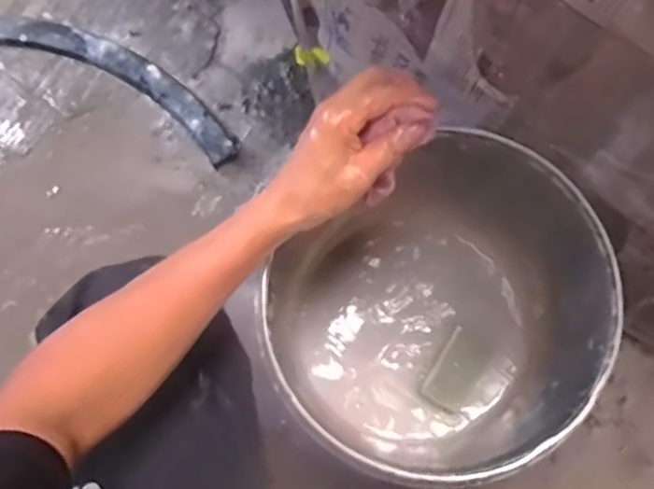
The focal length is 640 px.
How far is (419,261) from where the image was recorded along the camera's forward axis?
795mm

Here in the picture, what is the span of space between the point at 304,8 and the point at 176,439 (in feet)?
1.474

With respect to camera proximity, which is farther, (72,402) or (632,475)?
(632,475)

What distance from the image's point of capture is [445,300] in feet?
2.536

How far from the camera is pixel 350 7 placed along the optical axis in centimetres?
58.5

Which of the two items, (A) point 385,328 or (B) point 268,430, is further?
(B) point 268,430

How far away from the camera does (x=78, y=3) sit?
101.0cm

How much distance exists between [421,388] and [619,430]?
326 mm

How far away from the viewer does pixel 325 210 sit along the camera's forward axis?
1.664 ft

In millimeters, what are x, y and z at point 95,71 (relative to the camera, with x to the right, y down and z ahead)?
(-350, -262, 972)

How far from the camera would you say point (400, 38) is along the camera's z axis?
575 mm

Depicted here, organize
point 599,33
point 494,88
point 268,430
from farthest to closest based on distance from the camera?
1. point 268,430
2. point 494,88
3. point 599,33

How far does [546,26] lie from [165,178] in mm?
630

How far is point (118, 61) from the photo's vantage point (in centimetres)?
96.5

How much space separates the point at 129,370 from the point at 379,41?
14.29 inches

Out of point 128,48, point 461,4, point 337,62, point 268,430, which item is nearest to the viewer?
point 461,4

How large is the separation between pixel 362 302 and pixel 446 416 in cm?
16.6

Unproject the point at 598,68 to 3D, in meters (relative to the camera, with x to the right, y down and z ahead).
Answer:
(0.191, -0.124, 0.452)

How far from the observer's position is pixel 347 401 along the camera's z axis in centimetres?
74.5

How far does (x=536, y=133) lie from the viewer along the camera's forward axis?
56.0 centimetres

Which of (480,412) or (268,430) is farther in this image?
(268,430)

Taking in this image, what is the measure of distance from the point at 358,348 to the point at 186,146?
0.409m

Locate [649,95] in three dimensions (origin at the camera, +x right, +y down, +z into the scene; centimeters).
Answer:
(22.4, -10.3, 44.5)
